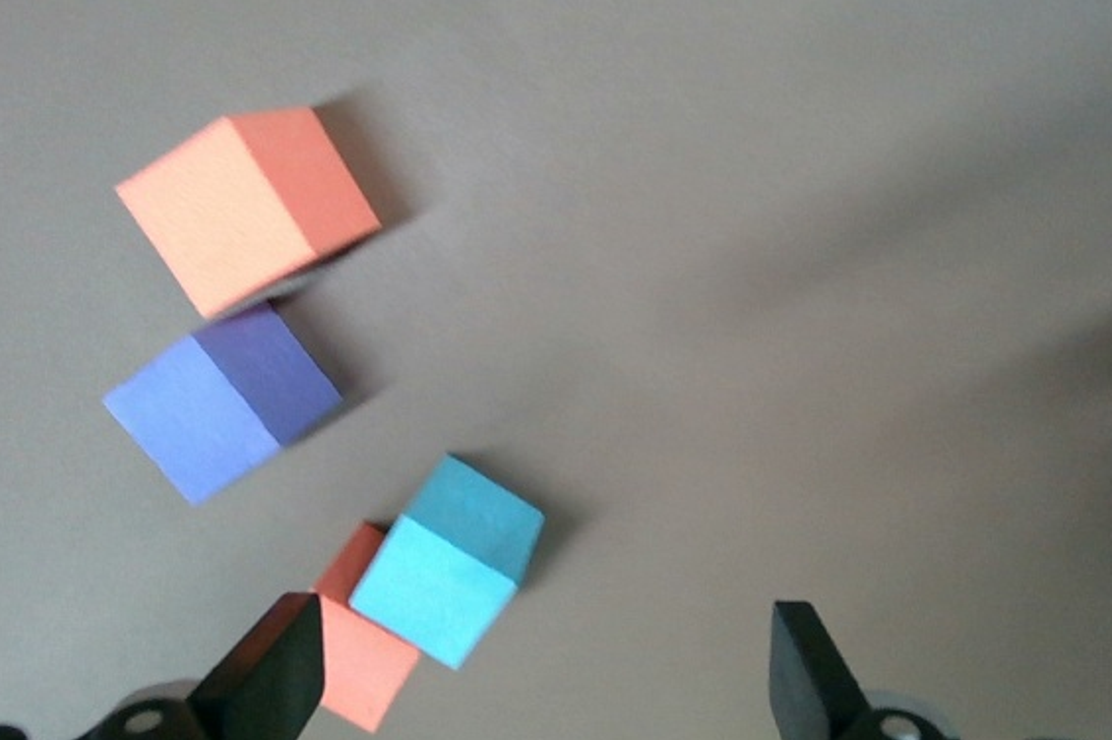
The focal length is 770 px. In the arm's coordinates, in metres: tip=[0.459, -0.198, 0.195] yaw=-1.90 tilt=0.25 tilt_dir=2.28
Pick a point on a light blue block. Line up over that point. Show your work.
Light blue block: pixel (447, 559)
Spot straight below the gripper: (630, 353)
Gap right in the picture ≈ -0.076 m
Gap up in the picture ≈ -0.080 m
Picture right, in the arm's axes = (cos(yaw), sin(yaw)) = (cos(-1.90), sin(-1.90)) = (-0.323, -0.946)
Picture up, in the arm's axes = (-sin(yaw), cos(yaw)) = (0.946, -0.323)
Move = gap right · picture right + gap up · picture up = -0.076 · (-0.323, -0.946) + (-0.080) · (0.946, -0.323) = (-0.051, 0.098) m
Target = tip + move = (0.459, -0.198) + (-0.051, 0.098) = (0.408, -0.100) m
Distance to move = √((-0.051)² + 0.098²) = 0.110 m
Lined up to begin with (within 0.02 m)? 0.110 ≥ 0.02, so no
